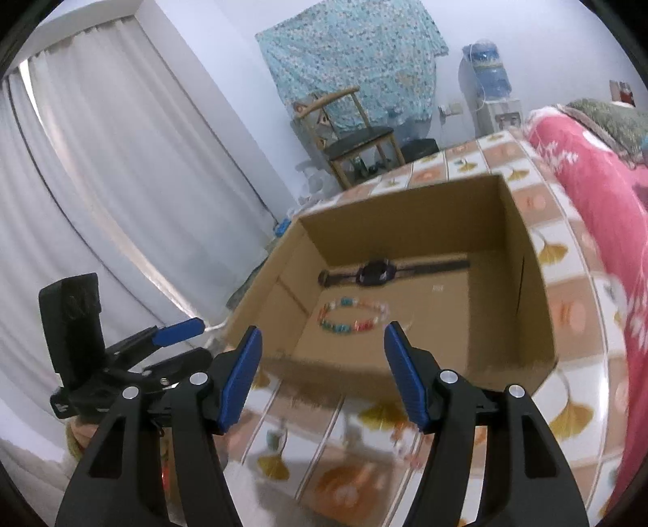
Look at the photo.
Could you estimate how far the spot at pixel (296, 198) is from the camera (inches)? Approximately 68.1 inches.
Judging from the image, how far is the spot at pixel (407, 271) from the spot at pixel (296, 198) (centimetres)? I get 151.8 centimetres.
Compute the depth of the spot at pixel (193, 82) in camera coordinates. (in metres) Close to 1.146 metres.
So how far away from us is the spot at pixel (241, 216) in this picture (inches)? Approximately 63.8 inches.
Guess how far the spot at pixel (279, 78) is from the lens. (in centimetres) It's about 151.4 centimetres away.
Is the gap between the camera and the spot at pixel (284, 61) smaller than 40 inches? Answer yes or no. No
